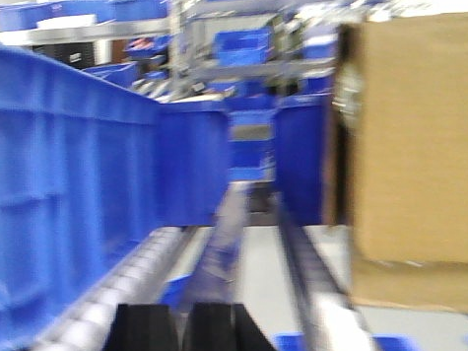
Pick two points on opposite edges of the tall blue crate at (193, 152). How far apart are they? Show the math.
Actual size ≈ 16.8 cm
Edges: (193, 102), (193, 224)
Size in the image = 224 - 102 = 122 px
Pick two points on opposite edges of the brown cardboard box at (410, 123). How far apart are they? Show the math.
Actual size ≈ 18.5 cm
Edges: (410, 18), (410, 306)
Size in the image = 306 - 18 = 288 px
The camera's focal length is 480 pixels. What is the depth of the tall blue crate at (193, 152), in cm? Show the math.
Distance from the camera = focal length × actual size / size in the image = 480 × 16.8 / 122 = 66.1 cm
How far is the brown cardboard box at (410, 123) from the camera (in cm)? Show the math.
Distance from the camera = focal length × actual size / size in the image = 480 × 18.5 / 288 = 30.8 cm
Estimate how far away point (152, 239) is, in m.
0.59
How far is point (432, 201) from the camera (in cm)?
30.3
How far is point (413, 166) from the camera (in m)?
0.30
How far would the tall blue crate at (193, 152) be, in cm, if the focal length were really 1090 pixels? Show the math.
Distance from the camera = focal length × actual size / size in the image = 1090 × 16.8 / 122 = 150.1 cm
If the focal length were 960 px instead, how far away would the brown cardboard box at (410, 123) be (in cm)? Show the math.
Distance from the camera = focal length × actual size / size in the image = 960 × 18.5 / 288 = 61.7 cm
